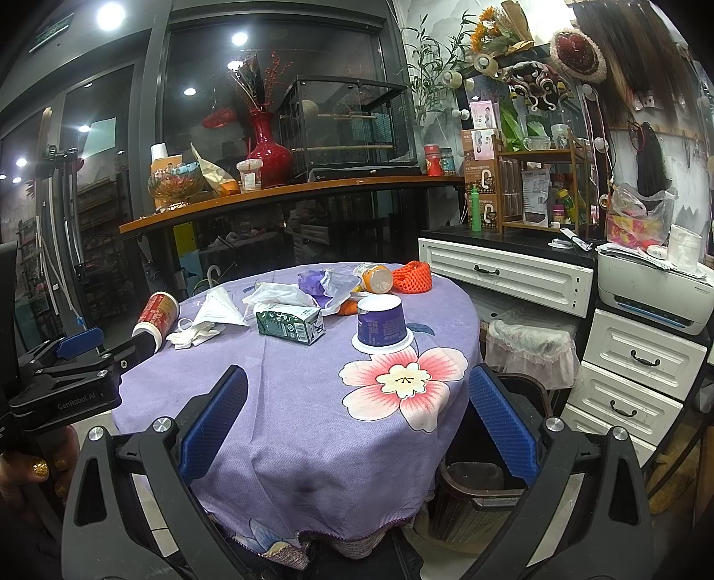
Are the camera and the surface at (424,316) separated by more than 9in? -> yes
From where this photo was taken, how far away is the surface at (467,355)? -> roughly 13.1in
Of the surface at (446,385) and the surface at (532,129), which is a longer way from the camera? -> the surface at (532,129)
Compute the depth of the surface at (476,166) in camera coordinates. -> roughly 42.5in
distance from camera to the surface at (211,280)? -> roughly 41.6in
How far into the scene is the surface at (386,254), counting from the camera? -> roughly 79.2in
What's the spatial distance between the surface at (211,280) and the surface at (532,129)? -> roughly 60.2in
